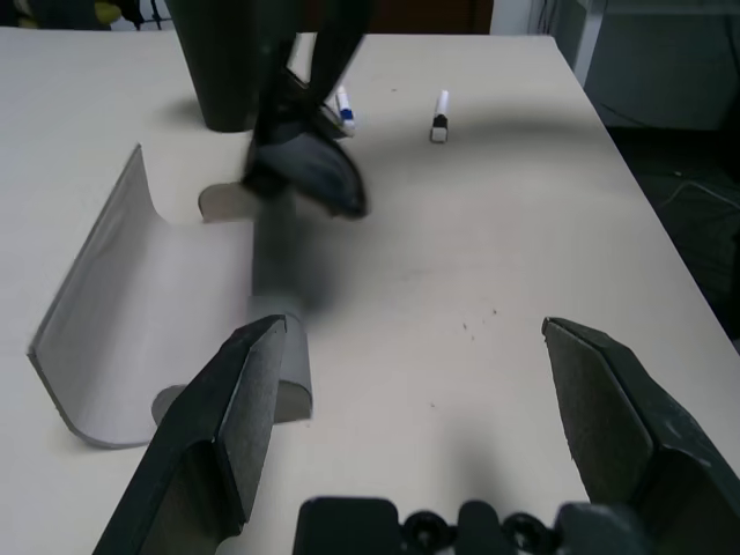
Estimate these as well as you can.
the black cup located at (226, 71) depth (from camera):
36 cm.
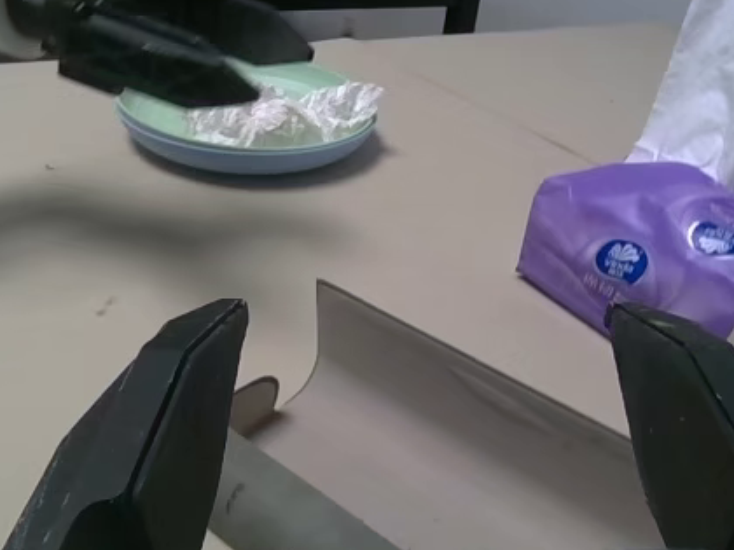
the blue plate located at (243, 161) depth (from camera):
44 cm.
